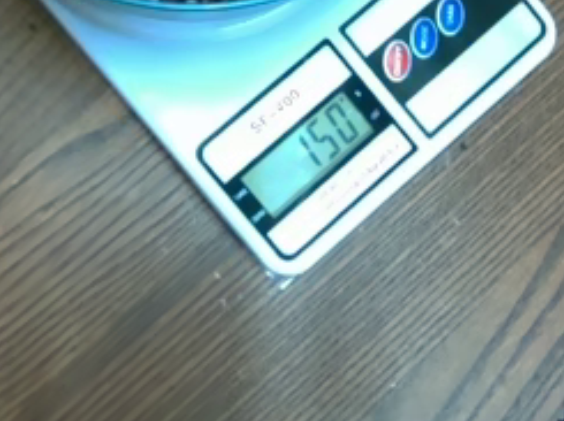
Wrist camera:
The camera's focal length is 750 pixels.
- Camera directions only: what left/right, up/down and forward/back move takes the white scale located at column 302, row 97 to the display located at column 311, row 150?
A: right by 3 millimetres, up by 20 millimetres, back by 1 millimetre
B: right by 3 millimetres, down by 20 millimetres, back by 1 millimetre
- B
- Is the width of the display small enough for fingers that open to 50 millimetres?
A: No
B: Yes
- B
